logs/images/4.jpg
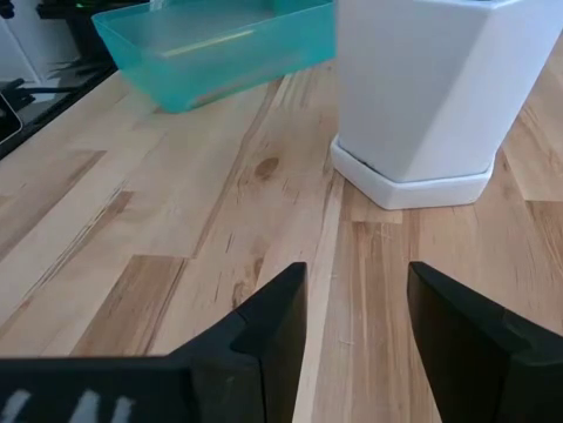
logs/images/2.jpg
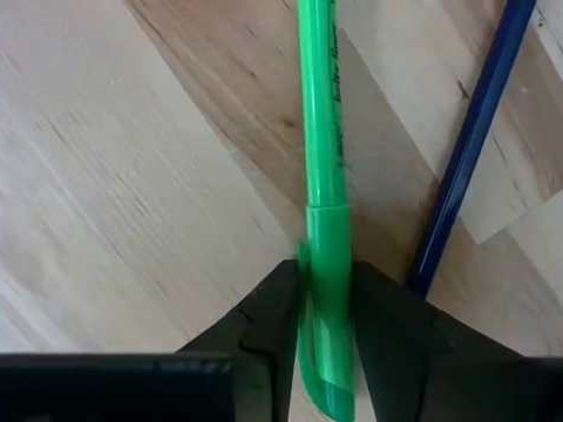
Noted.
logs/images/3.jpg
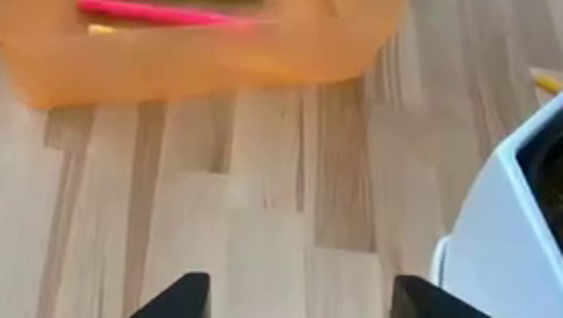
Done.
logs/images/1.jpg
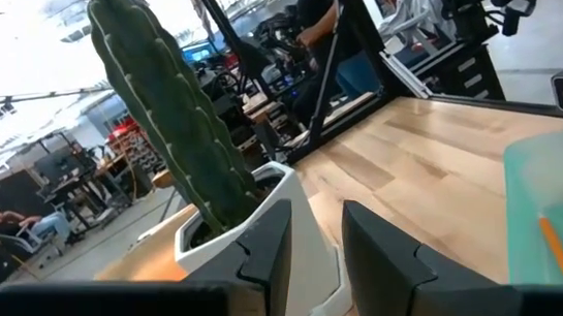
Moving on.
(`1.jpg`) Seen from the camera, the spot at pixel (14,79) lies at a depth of 4667 mm.
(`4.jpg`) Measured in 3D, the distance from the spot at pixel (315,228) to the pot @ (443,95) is 118 mm.
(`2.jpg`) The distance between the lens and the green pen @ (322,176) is 98 mm.
